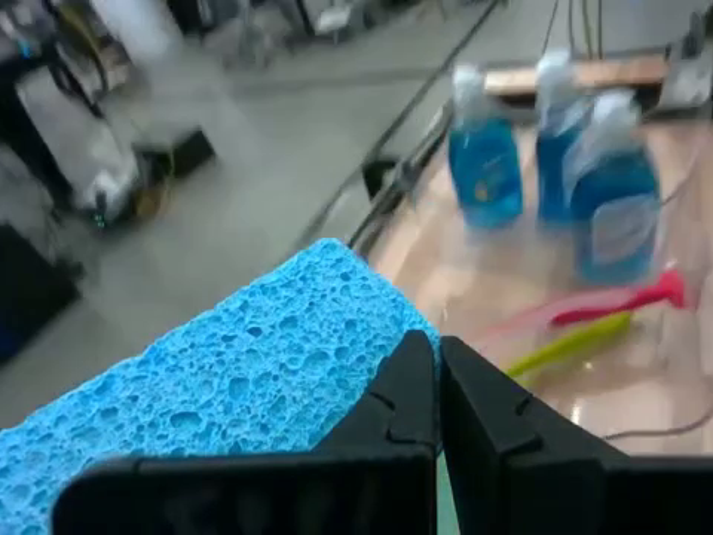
[INFO] camera-nearest of the surface at [672, 242] and the surface at [162, 155]: The surface at [672, 242].
[INFO] the surface at [542, 418]-the surface at [320, 52] closer to camera: The surface at [542, 418].
[INFO] the surface at [39, 98] z distance from camera: 285 centimeters.
[INFO] farther from lens, the surface at [477, 48] or the surface at [232, 42]: The surface at [232, 42].
[INFO] Euclidean the surface at [232, 42]–the surface at [477, 48]: 234 centimeters.
[INFO] spatial distance the surface at [162, 155] to the surface at [542, 418]: 336 centimeters.
